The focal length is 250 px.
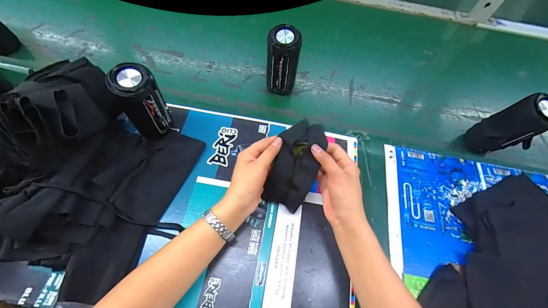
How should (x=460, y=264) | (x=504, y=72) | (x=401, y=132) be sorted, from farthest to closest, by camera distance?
(x=504, y=72) > (x=401, y=132) > (x=460, y=264)

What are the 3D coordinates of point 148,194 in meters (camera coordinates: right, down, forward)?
(-0.208, 0.067, 0.407)

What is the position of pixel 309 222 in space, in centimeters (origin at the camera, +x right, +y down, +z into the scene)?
(6.0, 11.8, 42.0)

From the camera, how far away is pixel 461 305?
0.374 metres

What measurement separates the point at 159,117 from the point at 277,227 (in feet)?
0.905

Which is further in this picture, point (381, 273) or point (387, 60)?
point (387, 60)

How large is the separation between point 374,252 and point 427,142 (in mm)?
303

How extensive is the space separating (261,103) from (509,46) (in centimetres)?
75.7

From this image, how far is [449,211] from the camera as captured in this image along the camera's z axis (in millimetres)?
448

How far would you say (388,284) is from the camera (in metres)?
0.318

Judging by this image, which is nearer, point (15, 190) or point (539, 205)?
point (15, 190)

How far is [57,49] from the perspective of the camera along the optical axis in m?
0.553

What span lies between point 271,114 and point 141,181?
27.6 centimetres

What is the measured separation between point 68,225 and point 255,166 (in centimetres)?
26.7

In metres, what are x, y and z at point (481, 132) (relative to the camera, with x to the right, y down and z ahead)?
(0.410, -0.043, 0.484)

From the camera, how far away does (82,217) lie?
34.4cm

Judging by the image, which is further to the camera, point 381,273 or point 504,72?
point 504,72

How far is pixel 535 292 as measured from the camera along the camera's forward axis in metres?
0.351

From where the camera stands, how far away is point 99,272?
1.141 feet

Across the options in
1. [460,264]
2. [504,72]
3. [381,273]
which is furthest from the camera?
[504,72]

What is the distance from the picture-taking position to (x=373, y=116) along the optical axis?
0.544m

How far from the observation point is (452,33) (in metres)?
0.701

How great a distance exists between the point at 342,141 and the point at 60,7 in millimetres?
764
